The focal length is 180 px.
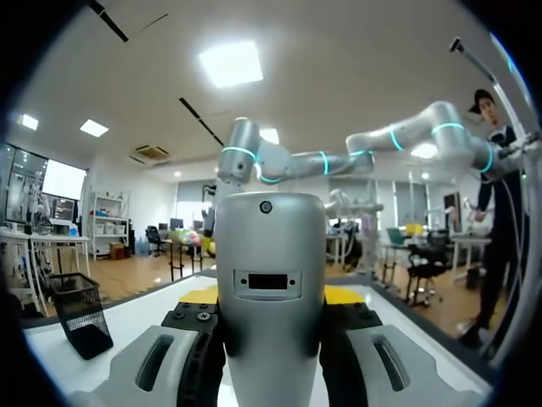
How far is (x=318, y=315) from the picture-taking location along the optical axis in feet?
0.241

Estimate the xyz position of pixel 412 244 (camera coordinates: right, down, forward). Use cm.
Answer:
(150.5, 38.2, 153.0)

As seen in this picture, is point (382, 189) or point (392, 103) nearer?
point (392, 103)

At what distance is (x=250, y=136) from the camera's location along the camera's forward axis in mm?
484

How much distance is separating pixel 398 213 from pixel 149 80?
595.7 cm

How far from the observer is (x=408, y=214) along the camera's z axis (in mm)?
3946

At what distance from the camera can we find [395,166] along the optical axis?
157.31 inches

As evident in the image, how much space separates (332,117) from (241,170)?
8.651 ft

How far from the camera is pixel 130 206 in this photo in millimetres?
3804

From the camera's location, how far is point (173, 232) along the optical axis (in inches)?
81.46

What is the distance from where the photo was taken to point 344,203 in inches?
56.83

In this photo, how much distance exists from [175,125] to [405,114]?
3.819 metres

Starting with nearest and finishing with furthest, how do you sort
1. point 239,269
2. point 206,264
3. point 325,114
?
point 239,269, point 325,114, point 206,264

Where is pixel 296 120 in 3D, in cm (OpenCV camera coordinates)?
(35.5, -146.2, 267.8)

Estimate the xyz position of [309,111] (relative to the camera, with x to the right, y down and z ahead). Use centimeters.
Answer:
(52.1, -149.5, 240.3)

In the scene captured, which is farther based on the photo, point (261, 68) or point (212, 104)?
point (212, 104)

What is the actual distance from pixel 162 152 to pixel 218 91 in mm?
2459

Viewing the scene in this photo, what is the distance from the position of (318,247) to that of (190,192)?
585.1 centimetres

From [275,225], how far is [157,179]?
5.996 meters

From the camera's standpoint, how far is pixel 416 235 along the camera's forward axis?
3.372 m

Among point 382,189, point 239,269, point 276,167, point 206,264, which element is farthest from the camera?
point 382,189

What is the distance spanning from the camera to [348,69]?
1469 millimetres

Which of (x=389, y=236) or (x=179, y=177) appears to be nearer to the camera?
(x=389, y=236)
